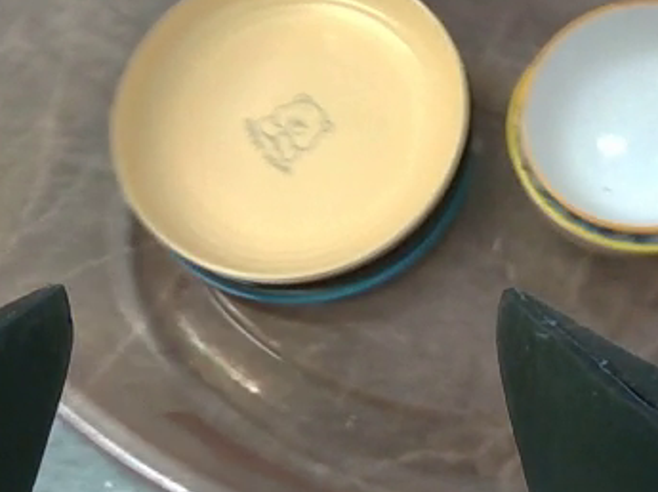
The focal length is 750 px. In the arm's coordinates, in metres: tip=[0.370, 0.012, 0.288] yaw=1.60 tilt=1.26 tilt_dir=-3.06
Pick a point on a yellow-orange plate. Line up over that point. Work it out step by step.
Yellow-orange plate: at (288, 119)
Going straight down, the gripper lands at: (379, 439)
Gap right in the image ≈ -0.045 m
Gap up in the image ≈ 0.176 m
Image right, in the arm's axes = (cos(yaw), sin(yaw)) = (cos(1.60), sin(1.60)) = (-0.029, 1.000)
Image up, in the arm's axes = (-sin(yaw), cos(yaw)) = (-1.000, -0.029)
Move = gap right * image right + gap up * image up = -0.045 * (-0.029, 1.000) + 0.176 * (-1.000, -0.029) = (-0.175, -0.050) m
New position = tip + move = (0.370, 0.012) + (-0.175, -0.050) = (0.195, -0.038) m
Length of the move = sqrt((-0.175)^2 + (-0.050)^2) = 0.182 m
Lined up before the move (within 0.02 m)? 0.182 >= 0.02, so no
